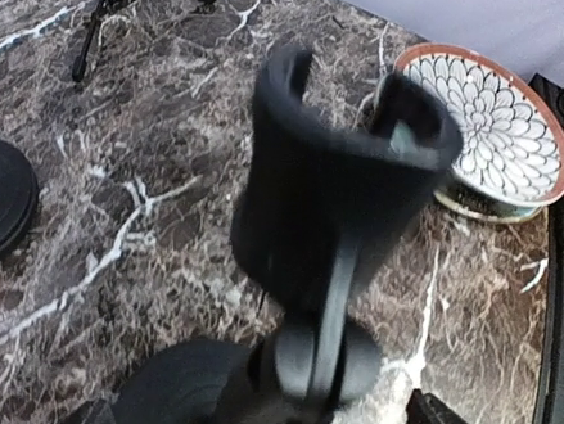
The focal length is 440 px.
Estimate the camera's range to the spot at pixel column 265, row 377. 77 mm.
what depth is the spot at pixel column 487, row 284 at 331 mm.
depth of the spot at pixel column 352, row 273 76 mm.
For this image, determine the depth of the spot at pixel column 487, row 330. 307 mm.
